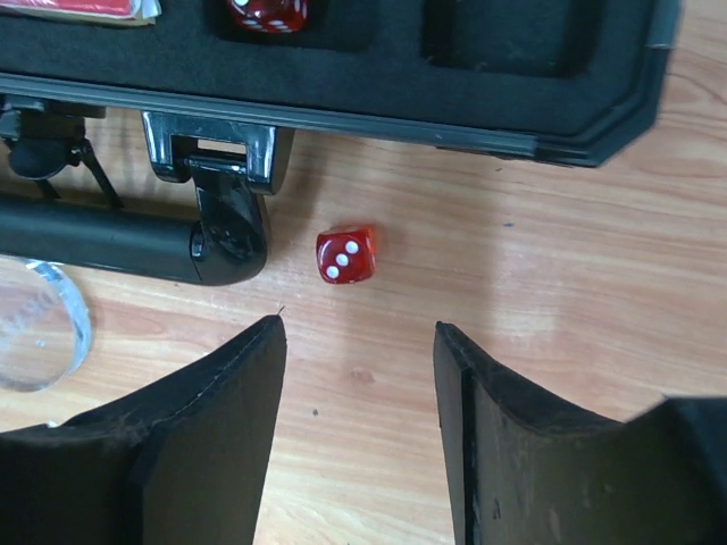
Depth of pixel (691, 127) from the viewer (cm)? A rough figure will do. Approximately 15 centimeters.
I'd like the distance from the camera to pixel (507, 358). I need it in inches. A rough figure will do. Approximately 7 inches.
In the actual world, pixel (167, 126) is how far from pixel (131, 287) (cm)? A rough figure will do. Approximately 9 centimeters.
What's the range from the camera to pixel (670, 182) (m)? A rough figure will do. Approximately 0.16 meters.
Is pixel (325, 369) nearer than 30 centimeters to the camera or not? Yes.
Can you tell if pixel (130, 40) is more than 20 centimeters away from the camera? No.
